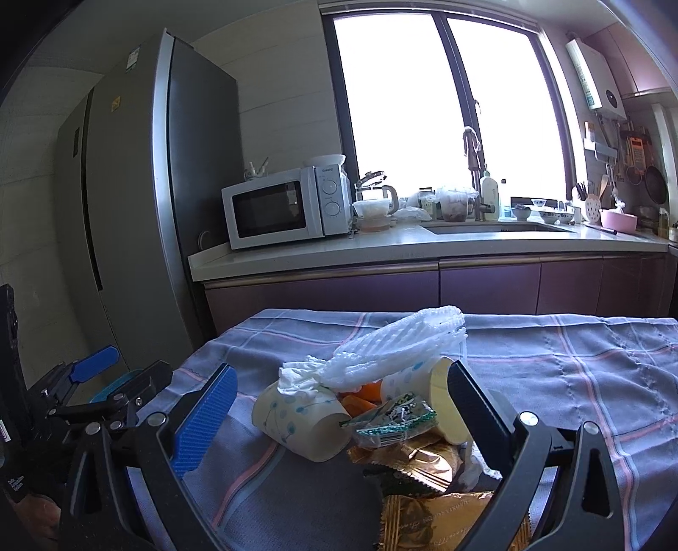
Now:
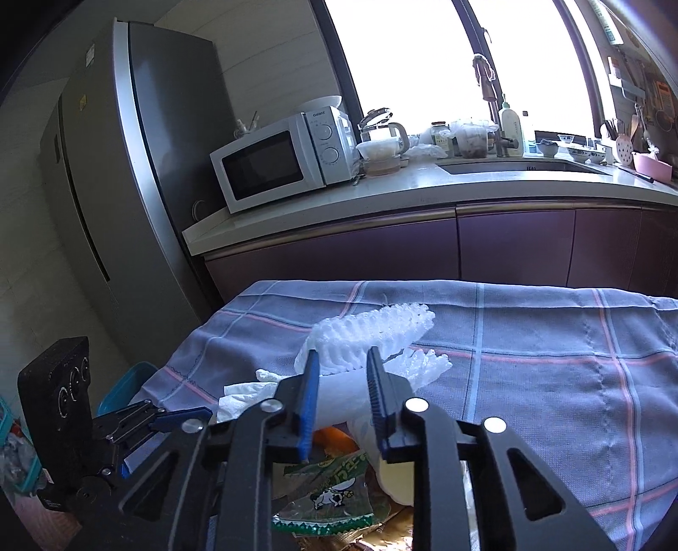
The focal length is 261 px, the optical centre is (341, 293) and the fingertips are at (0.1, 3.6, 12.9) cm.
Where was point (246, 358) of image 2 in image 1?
[273, 361]
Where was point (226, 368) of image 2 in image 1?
[252, 369]
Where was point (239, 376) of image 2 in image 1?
[267, 375]
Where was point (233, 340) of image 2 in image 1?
[256, 350]
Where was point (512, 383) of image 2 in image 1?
[493, 374]
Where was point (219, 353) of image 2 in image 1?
[244, 358]
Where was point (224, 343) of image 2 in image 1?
[247, 351]
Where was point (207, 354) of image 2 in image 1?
[229, 359]
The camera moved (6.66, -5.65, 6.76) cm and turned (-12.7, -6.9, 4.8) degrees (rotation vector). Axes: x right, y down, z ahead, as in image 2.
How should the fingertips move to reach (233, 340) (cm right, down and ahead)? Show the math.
Match in image 1: (256, 350)
Lens distortion: small
With the camera's turn undone = (256, 350) rotated by (12.7, 6.9, -4.8) degrees = (294, 296)
Shift in x = 294 − 233 = 61 px
Pixels from centre = 294 − 341 = -47 px
Depth = (focal length × move right − pixels from centre × move ahead) ÷ shift = (261 × 6.66 − (-47) × 6.76) ÷ 61 = (1738.26 − (-317.72)) ÷ 61 = 2055.98 ÷ 61 = 33.7 cm
Right of the camera ≈ -15.0 cm
Down from the camera ≈ 6.6 cm
Offset = (right, down, depth) − fingertips = (-15.0, 6.6, 33.7) − (0.1, 3.6, 12.9) = (-15.1, 3.0, 20.8) cm
Would closing now pinch that exact spot? no
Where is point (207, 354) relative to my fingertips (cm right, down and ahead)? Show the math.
Match in image 1: (229, 359)
Lens distortion: too large to triangulate
Estimated depth ≈ 31.8 cm
Right of the camera ≈ -18.4 cm
Down from the camera ≈ 8.3 cm
Offset = (right, down, depth) − fingertips = (-18.4, 8.3, 31.8) − (0.1, 3.6, 12.9) = (-18.5, 4.7, 18.9) cm
Would closing now pinch that exact spot? no
